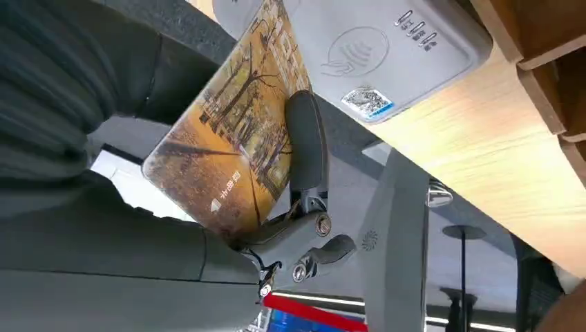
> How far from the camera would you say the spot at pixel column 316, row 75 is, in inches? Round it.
The depth is 7 in.
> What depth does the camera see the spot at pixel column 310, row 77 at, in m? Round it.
About 0.17 m.
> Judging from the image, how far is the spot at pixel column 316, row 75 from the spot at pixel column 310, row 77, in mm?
Looks like 3 mm.
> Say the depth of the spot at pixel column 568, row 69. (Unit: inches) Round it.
About 4 in.
